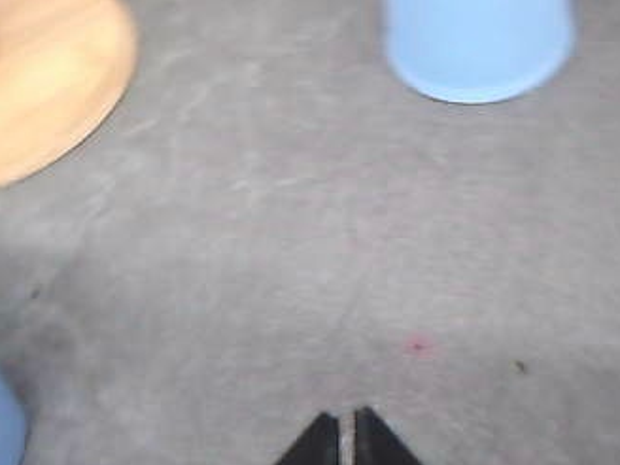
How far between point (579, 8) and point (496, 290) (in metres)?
0.154

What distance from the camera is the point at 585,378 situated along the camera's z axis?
11.36 inches

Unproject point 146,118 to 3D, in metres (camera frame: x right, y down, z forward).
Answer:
(-0.076, -0.053, 0.402)

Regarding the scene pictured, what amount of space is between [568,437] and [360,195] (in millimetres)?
128

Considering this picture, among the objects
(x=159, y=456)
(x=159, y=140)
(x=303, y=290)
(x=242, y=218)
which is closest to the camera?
(x=159, y=456)

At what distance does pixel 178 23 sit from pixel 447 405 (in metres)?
0.246

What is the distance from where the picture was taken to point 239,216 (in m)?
0.358

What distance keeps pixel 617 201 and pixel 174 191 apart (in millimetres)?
183

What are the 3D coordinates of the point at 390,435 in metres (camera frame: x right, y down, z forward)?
(0.011, 0.028, 0.116)

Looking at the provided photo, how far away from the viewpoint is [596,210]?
325 mm

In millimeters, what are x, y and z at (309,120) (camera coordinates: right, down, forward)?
(0, -50, 381)

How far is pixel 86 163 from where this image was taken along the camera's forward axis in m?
0.392

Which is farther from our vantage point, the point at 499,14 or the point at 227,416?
the point at 499,14

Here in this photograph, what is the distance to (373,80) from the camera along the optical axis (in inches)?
15.25

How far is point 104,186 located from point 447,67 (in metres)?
0.158

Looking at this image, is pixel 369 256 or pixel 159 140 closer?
pixel 369 256

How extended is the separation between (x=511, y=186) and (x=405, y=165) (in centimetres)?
4.5

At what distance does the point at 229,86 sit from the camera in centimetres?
40.3

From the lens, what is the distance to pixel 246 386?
312mm

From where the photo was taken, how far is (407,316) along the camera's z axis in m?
0.315

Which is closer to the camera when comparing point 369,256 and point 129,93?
point 369,256

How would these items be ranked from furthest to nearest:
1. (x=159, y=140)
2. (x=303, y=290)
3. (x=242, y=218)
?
(x=159, y=140) → (x=242, y=218) → (x=303, y=290)

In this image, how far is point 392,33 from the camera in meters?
0.380
